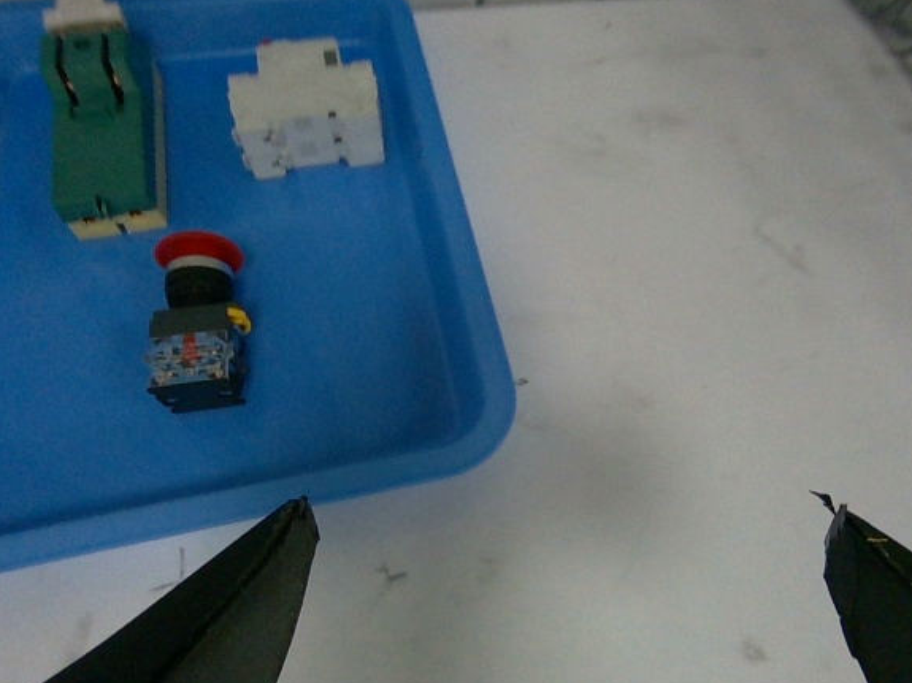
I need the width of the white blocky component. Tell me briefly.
The physical width of the white blocky component comes out to 7.5 cm.

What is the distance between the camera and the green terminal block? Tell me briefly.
Relative to the camera, the green terminal block sits at a depth of 31.4 cm.

